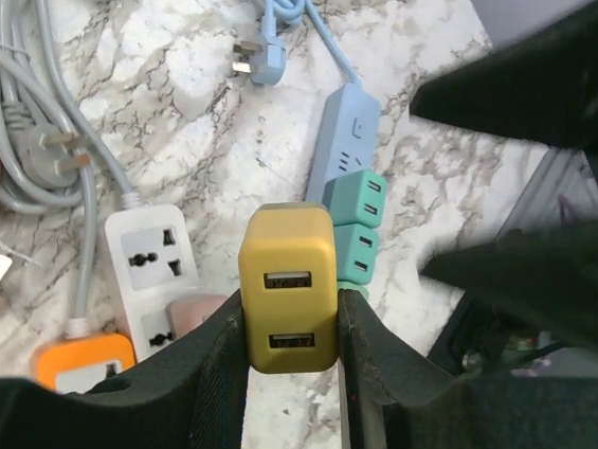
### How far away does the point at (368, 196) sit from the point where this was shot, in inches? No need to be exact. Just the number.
13

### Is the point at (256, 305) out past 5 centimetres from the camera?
Yep

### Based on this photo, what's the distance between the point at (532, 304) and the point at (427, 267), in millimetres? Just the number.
33

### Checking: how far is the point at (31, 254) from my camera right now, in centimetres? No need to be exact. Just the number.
27

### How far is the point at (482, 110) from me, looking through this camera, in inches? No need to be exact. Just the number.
7

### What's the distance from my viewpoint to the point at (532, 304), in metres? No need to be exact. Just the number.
0.12

